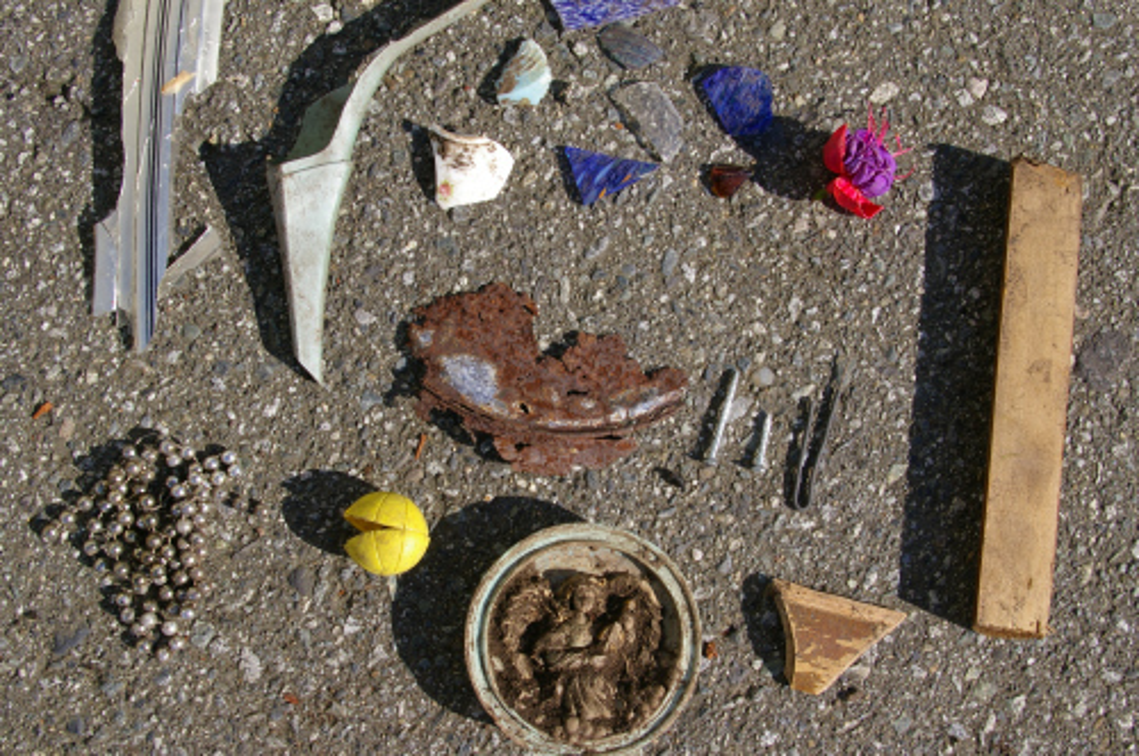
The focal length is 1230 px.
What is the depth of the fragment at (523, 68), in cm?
56.9
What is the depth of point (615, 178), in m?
0.562
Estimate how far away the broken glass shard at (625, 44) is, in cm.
57.0
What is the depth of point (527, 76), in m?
0.565
